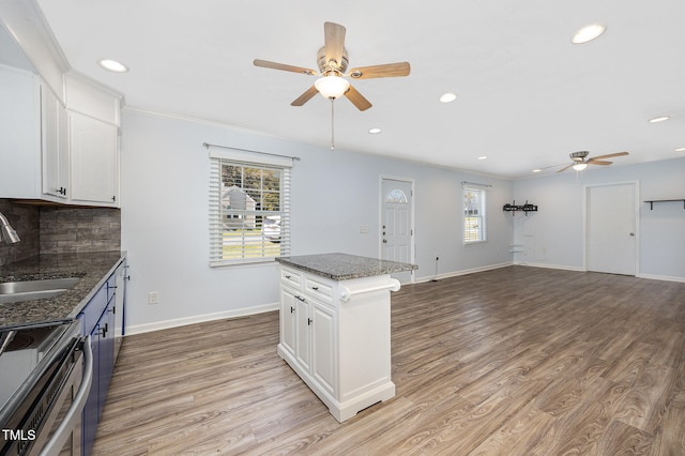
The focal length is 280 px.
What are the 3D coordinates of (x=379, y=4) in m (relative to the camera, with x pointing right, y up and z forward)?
(0.21, 1.27, 1.60)

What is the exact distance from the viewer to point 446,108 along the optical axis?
3.07 meters

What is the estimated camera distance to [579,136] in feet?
13.0

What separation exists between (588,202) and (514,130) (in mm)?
4496

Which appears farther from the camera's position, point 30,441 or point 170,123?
point 170,123

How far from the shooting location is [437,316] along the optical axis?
363cm

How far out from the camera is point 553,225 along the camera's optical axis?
7039mm

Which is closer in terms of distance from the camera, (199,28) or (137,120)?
(199,28)

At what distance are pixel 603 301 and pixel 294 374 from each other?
15.5 ft

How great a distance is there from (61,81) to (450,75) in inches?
122

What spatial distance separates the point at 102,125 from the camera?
99.4 inches

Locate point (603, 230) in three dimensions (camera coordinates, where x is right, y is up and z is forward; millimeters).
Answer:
(5918, -61, 6375)

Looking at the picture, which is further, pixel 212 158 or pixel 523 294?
pixel 523 294

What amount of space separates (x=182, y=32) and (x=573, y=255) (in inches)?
332

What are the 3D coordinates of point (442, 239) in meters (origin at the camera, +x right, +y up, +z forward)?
(2.16, -0.24, 6.06)

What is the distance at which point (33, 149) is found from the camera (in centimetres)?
179

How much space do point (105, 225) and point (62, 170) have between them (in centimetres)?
91

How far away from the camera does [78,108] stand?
2.34m

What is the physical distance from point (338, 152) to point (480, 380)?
355 cm

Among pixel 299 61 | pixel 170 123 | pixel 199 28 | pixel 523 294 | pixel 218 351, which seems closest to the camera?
pixel 199 28

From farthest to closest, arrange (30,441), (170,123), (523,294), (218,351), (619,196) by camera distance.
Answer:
(619,196), (523,294), (170,123), (218,351), (30,441)

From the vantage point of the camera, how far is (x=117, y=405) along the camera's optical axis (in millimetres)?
1873

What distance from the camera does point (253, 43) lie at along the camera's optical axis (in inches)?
77.0
